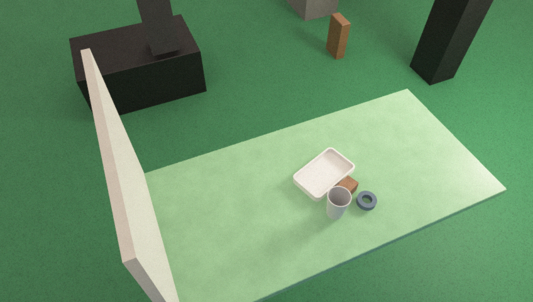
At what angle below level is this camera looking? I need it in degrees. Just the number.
51
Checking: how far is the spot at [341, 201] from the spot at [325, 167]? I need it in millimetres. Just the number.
155
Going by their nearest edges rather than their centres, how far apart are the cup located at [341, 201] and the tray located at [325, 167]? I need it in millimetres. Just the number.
31
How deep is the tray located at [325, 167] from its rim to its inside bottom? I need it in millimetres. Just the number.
19
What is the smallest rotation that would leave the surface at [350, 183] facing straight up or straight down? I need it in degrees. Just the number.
0
